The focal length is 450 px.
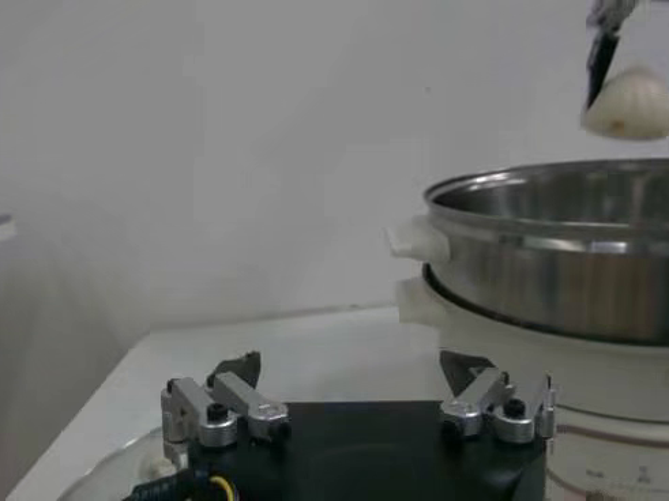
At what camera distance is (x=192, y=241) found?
27.96 inches

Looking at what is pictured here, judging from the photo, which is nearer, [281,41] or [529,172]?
[529,172]

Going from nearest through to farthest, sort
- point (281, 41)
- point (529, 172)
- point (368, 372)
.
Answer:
point (529, 172) < point (368, 372) < point (281, 41)

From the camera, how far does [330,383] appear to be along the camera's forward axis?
53.8 cm

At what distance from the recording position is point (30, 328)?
0.748 meters

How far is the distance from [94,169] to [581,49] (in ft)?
2.411

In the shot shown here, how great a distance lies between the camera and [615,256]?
0.856 feet

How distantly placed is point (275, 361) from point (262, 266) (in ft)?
0.574

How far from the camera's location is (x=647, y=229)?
252mm

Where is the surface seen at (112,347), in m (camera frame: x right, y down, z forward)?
(-0.383, 0.168, 0.760)

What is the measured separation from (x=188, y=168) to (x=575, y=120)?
58.1cm

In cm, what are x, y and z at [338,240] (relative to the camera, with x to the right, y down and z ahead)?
(0.6, -1.6, 71.2)

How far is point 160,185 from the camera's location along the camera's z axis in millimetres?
685

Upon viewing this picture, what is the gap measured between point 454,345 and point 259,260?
0.425 metres

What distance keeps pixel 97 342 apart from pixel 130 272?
14.6 cm

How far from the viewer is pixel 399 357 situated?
57.4 centimetres

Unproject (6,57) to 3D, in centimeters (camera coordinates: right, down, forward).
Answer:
(-47.0, -27.5, 63.1)

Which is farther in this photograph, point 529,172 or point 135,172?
point 135,172

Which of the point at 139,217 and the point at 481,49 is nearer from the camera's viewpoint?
the point at 481,49

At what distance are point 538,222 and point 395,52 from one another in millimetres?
442

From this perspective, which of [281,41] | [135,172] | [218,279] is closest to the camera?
[281,41]

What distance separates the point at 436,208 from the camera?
1.163ft

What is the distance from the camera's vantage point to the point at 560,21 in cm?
63.3
